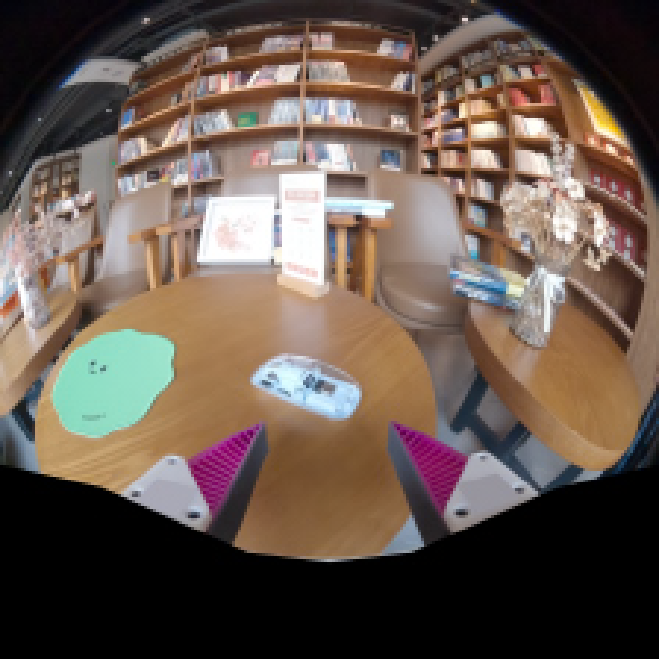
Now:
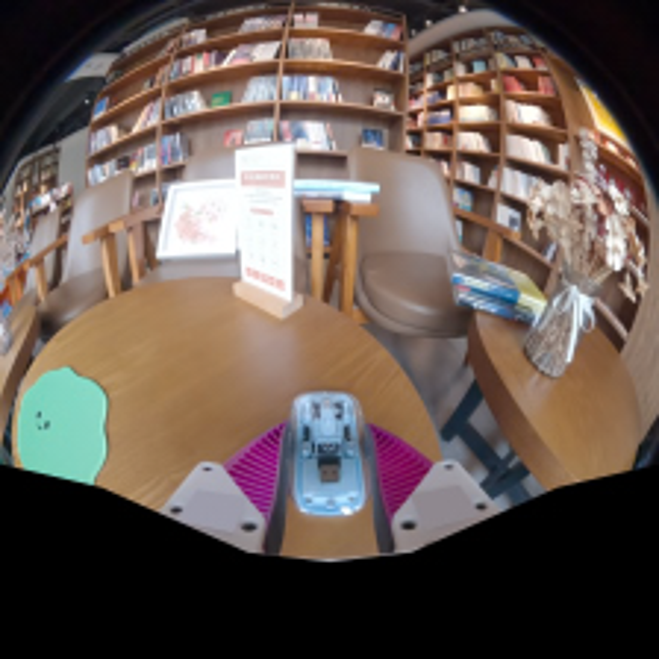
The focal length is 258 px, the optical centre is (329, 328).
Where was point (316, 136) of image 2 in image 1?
[337, 157]
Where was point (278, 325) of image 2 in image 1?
[312, 302]
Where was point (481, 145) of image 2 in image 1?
[492, 162]
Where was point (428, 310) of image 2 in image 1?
[434, 307]
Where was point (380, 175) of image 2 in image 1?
[396, 193]
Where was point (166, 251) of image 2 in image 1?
[206, 256]
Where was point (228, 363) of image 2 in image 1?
[275, 323]
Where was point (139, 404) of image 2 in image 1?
[204, 347]
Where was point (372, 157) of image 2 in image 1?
[388, 177]
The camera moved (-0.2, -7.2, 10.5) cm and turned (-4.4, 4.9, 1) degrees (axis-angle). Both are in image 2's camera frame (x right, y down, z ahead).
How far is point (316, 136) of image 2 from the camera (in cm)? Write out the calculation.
In image 1: (337, 157)
Lens distortion: too large to triangulate
Depth ≈ 136.5 cm
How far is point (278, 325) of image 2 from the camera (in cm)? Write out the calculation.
In image 1: (312, 302)
Lens distortion: small
With the camera's turn undone = (312, 302) rotated by (4.4, -4.9, -1) degrees = (289, 282)
Disparity in y = 282 - 325 = -43 px
Pixels from centre = 282 - 328 = -46 px
Depth = (focal length × move down - pixels from centre × move ahead) / disparity = (258 × (-7.2) - (-46) × 10.5) / (-43) = (-1857.6 - (-483)) / (-43) = -1374.6 / (-43) = 32.0 cm
